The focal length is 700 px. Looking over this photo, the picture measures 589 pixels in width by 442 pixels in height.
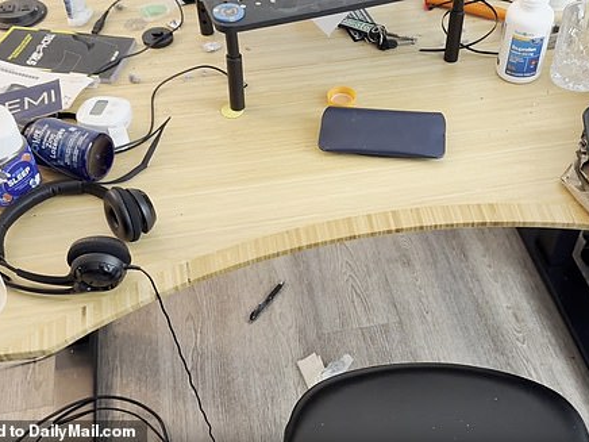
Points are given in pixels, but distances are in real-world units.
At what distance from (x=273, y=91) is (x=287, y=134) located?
0.11 meters

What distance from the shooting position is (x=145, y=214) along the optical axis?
0.85 m

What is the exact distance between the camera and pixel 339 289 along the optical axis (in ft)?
5.69

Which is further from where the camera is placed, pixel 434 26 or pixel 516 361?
pixel 516 361

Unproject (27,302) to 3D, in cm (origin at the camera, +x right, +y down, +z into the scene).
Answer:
(-30, 9, 82)

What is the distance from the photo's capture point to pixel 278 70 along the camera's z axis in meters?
1.14

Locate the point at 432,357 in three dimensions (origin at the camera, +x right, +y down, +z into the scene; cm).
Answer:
(32, 31, 158)

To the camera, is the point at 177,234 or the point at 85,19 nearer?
the point at 177,234

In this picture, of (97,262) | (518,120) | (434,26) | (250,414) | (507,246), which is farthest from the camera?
(507,246)

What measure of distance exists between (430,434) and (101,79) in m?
0.73

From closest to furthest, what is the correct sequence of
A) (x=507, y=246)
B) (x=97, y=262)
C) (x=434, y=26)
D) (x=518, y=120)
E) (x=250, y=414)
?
(x=97, y=262) < (x=518, y=120) < (x=434, y=26) < (x=250, y=414) < (x=507, y=246)

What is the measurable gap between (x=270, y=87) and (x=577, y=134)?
48cm

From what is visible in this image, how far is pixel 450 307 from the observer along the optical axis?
1.68 m

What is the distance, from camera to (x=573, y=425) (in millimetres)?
938

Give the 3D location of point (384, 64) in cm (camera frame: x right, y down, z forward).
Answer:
(15, -26, 114)

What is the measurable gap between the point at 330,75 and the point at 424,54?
0.56 ft

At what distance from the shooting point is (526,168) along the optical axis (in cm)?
96

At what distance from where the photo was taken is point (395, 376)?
0.98m

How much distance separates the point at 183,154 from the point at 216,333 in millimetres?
740

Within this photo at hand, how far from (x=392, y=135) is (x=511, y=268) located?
2.96 ft

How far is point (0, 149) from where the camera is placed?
0.85 metres

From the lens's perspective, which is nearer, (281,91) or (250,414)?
(281,91)

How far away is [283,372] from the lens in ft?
5.14
